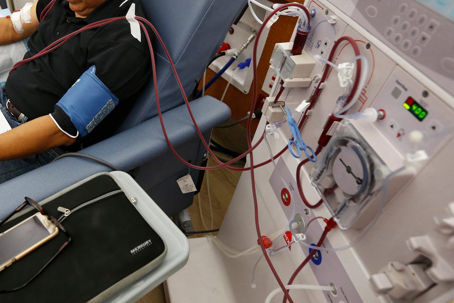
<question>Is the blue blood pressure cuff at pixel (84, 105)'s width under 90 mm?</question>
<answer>No</answer>
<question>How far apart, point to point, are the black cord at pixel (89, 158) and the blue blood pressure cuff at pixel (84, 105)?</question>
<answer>~158 mm</answer>
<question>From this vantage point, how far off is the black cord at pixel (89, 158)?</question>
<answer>~771 mm</answer>
